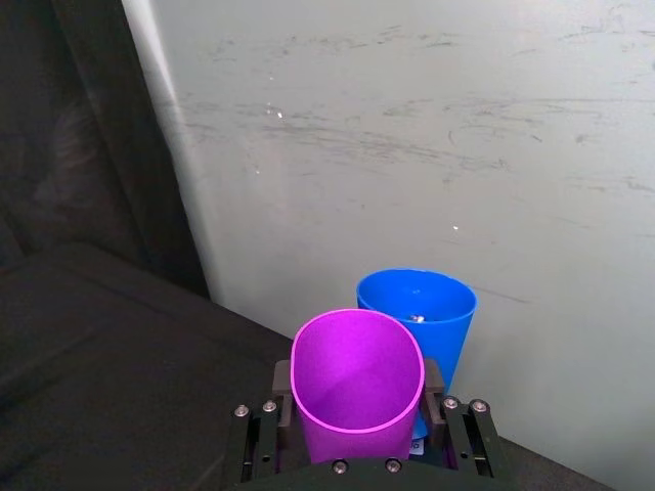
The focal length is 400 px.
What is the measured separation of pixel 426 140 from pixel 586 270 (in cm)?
25.4

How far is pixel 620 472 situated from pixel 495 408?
0.176m

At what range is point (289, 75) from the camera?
638 millimetres

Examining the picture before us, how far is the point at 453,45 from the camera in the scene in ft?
1.527

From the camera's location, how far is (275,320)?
0.999 meters

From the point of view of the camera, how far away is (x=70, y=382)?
0.428 meters

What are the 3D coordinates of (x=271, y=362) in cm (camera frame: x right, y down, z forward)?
(-5.8, 12.4, 42.7)

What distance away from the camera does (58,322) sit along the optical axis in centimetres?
52.4

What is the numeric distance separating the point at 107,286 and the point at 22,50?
1.300 feet

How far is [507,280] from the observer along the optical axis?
55.3 centimetres

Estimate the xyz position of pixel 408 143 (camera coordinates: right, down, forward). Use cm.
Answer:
(11.3, -14.2, 55.7)

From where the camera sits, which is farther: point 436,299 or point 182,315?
point 182,315

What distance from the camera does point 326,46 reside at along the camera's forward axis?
0.572m

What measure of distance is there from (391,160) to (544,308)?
11.48 inches

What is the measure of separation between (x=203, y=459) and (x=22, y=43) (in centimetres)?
67.8

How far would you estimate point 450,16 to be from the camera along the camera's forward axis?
0.454 m

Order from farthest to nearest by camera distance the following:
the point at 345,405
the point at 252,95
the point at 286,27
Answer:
the point at 252,95 → the point at 286,27 → the point at 345,405

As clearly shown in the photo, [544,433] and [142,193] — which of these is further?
[142,193]

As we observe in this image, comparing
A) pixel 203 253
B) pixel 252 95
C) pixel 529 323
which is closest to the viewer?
pixel 529 323

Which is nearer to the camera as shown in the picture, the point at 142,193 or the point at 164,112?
the point at 142,193

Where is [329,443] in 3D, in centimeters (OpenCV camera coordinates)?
(0.1, 6.9, 13.9)

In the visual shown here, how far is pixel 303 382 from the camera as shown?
163 mm

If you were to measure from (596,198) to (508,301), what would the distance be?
0.185 m
